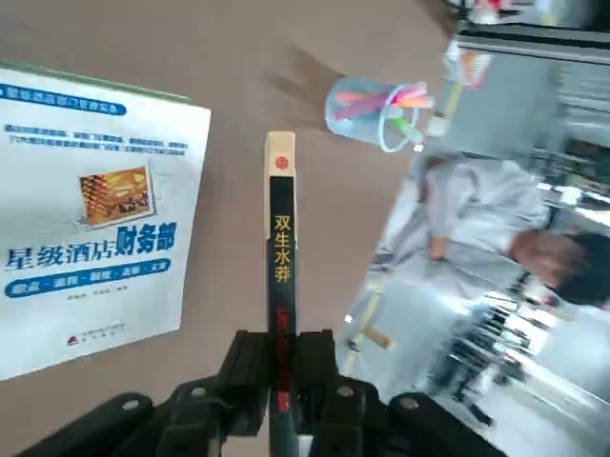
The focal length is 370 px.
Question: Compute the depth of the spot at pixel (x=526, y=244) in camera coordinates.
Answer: Approximately 1106 millimeters.

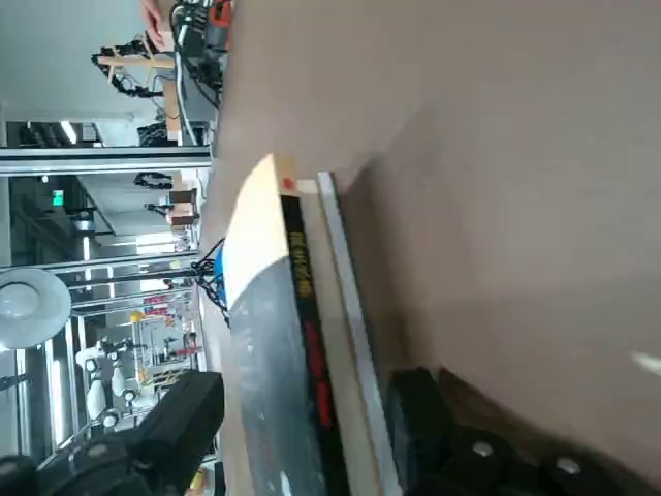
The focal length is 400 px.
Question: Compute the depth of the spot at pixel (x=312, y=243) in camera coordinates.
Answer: Approximately 216 millimeters.

